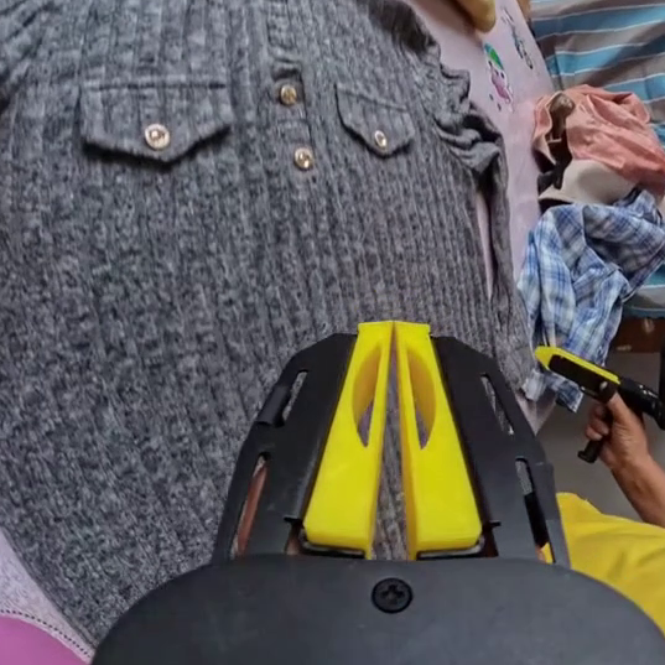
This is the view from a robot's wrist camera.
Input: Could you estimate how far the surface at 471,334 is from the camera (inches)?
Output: It's 14.9 inches away.
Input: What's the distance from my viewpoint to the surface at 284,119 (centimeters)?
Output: Estimated at 22.4 centimeters.
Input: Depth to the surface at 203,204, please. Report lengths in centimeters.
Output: 19.6 centimeters.
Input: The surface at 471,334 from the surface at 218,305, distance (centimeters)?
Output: Approximately 28.7 centimeters.
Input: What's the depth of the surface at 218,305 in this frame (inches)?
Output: Estimated at 8.0 inches.
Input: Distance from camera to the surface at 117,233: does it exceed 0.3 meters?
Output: No.
